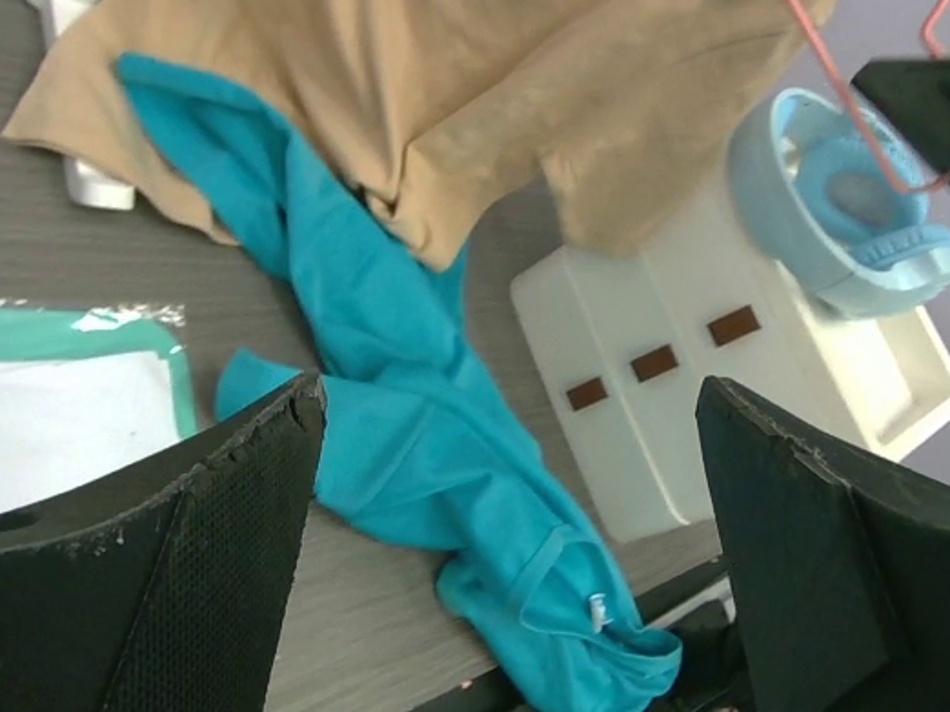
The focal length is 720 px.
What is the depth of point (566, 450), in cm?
65.4
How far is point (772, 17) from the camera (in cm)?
45.9
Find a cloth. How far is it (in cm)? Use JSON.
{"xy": [470, 31], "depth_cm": 55.0}
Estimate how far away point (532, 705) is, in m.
0.51
